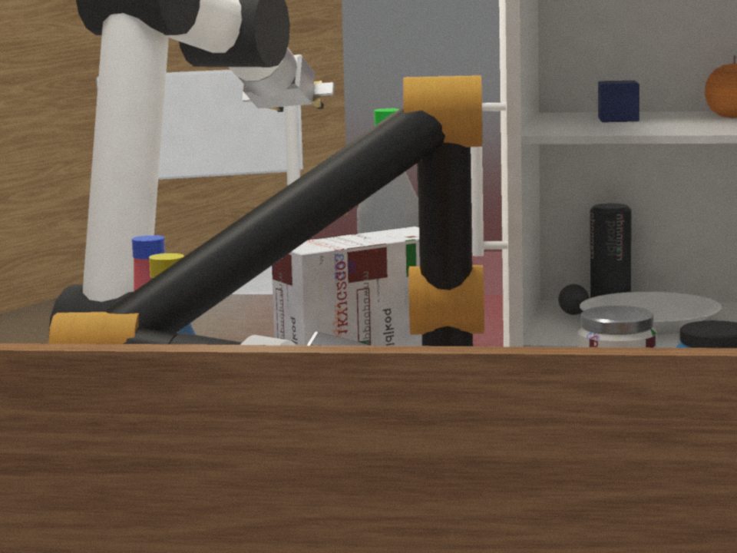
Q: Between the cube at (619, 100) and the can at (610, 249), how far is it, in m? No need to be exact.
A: 0.2m
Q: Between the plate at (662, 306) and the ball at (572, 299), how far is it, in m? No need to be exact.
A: 0.1m
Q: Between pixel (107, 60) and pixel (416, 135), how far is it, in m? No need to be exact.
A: 0.5m
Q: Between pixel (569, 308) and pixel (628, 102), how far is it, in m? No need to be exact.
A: 0.3m
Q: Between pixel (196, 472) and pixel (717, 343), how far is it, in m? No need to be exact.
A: 0.8m
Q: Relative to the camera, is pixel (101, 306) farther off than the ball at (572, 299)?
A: no
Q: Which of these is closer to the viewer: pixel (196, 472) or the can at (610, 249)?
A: pixel (196, 472)
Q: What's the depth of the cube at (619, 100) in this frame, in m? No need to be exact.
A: 2.2m
